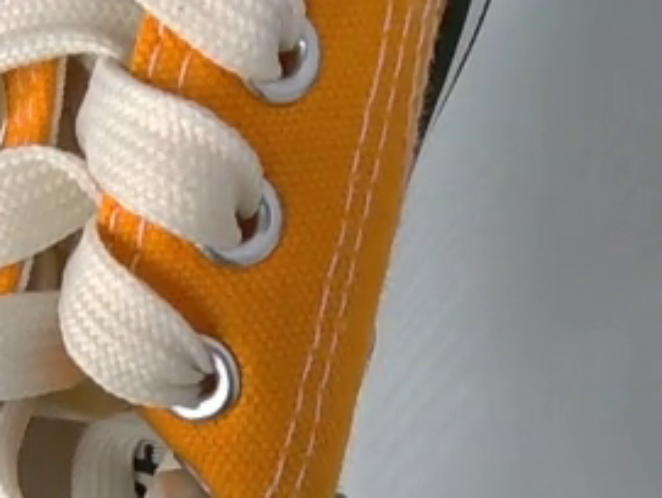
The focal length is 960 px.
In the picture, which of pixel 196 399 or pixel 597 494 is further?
pixel 597 494

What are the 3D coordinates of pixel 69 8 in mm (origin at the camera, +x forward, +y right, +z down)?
(105, -28, -25)

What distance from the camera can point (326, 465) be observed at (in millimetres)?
103

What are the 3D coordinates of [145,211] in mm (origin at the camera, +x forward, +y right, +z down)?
(96, -18, -4)

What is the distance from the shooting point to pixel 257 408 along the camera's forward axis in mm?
98

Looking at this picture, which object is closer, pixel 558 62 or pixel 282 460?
pixel 282 460

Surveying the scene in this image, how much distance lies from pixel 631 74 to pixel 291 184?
0.15m

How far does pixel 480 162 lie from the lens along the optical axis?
239 millimetres

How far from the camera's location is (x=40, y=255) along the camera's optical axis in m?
0.11

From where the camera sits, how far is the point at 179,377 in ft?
0.31

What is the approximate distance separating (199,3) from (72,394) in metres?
0.04

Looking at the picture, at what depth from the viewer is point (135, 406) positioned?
10.8cm

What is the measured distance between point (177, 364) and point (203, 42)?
0.03 metres

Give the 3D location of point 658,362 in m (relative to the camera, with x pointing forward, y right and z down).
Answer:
(0.224, 0.077, 0.027)

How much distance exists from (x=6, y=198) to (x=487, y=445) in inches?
6.49

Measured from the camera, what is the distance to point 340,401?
103 mm

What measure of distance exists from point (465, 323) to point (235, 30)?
6.16 inches

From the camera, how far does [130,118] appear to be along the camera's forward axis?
9.7cm

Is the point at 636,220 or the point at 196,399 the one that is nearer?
the point at 196,399

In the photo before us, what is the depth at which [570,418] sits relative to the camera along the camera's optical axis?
0.23m

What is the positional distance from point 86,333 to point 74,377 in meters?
0.01
